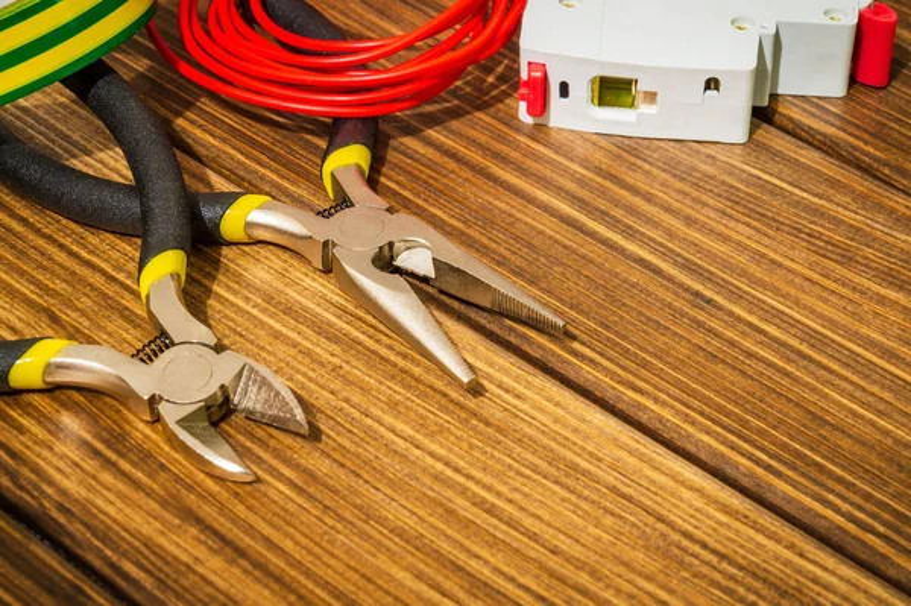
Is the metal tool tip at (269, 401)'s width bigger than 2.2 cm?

no

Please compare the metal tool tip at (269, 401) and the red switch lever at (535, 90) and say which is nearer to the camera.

metal tool tip

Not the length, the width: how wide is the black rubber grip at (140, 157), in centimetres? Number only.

1.0

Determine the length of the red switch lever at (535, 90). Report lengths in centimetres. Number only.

1.2

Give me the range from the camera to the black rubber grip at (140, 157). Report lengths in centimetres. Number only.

41.0

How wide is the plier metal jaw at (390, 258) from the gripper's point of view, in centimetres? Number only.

2.1

